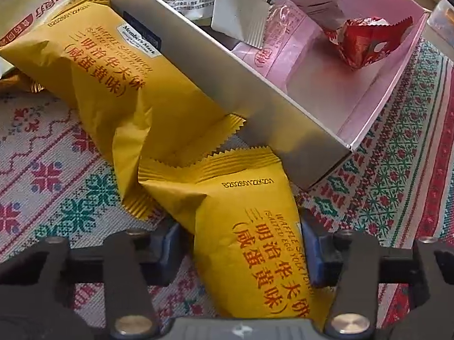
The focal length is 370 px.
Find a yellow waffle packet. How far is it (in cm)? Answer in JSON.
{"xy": [234, 200], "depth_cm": 11.8}
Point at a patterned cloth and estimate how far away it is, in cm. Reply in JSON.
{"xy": [6, 174], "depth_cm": 14.8}
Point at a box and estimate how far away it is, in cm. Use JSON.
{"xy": [316, 129], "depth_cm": 16.3}
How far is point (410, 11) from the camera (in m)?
0.283
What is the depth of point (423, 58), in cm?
31.6
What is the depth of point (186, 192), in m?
0.119
